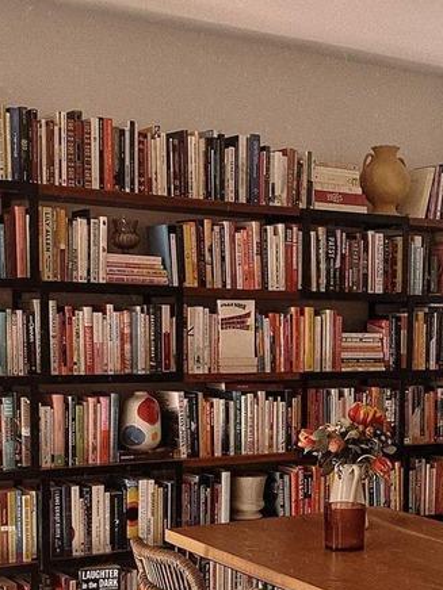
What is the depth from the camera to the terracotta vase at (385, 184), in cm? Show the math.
Edge pixels: (385, 145), (385, 214)
Actual span parallel to the image plane ≈ 30.8 cm
Span in pixels = 214 - 145 = 69 px
Focal length ≈ 1140 px
Distance from the camera = focal length · actual span / span in pixels = 1140 · 30.8 / 69 = 508.9 cm
